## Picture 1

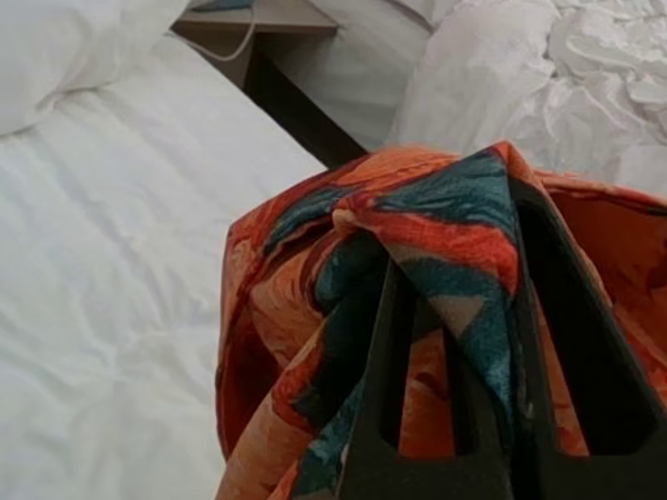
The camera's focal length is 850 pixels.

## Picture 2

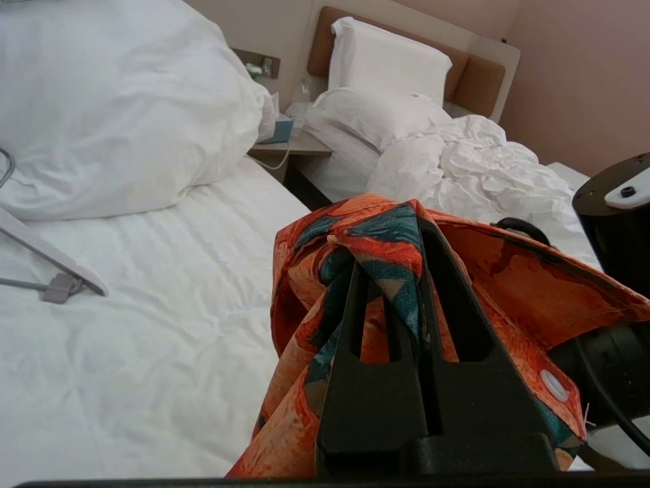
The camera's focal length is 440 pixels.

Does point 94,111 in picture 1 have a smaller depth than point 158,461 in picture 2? No
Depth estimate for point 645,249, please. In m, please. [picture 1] 0.154
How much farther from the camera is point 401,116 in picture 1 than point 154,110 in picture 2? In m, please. 0.538
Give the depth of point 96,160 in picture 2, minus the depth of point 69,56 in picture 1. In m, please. -0.145
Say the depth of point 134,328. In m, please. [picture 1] 0.703
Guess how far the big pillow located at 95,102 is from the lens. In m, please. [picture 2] 0.817
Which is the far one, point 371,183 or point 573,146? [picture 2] point 573,146
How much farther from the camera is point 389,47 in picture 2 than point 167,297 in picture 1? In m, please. 1.137
